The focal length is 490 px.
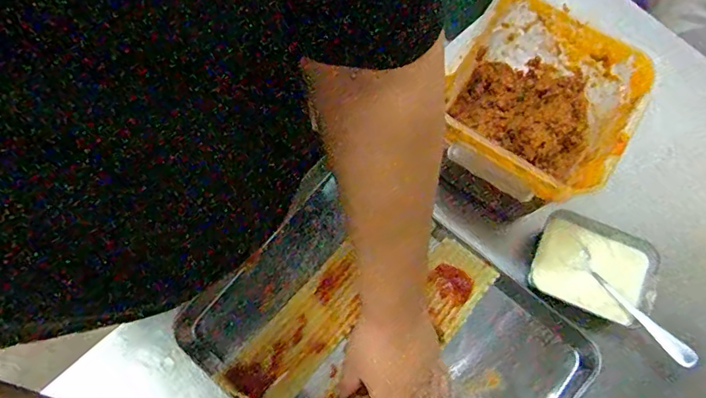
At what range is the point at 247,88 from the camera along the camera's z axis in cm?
44.9

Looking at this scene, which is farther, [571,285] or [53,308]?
[571,285]

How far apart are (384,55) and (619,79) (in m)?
0.268

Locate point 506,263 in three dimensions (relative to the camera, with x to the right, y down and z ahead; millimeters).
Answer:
(181, 77, 579)

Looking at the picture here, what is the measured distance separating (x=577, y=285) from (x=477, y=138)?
23.5cm

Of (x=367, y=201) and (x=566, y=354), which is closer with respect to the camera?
(x=367, y=201)

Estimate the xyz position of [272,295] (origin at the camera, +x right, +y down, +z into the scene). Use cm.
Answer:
(-8.5, 10.2, 51.8)

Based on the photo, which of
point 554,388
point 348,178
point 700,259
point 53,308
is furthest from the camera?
point 700,259

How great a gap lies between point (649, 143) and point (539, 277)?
0.318 metres

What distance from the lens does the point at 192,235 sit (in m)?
0.477

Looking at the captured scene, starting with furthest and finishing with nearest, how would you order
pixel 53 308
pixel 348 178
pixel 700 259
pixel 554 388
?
pixel 700 259
pixel 554 388
pixel 348 178
pixel 53 308

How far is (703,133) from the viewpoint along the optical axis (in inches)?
26.91

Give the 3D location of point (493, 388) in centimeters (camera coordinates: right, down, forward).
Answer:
(16.1, 21.7, 56.0)

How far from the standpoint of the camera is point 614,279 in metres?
0.555

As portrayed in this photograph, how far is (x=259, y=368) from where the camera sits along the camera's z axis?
0.530 metres

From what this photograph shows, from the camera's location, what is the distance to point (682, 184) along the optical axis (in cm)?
69.1

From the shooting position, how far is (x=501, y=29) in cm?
54.3

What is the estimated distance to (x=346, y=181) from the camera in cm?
48.7

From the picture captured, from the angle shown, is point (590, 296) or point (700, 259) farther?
point (700, 259)

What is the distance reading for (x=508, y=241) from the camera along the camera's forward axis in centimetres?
60.4

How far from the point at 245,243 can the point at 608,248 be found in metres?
0.412

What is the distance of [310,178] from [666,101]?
555 millimetres

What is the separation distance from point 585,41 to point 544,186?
165mm
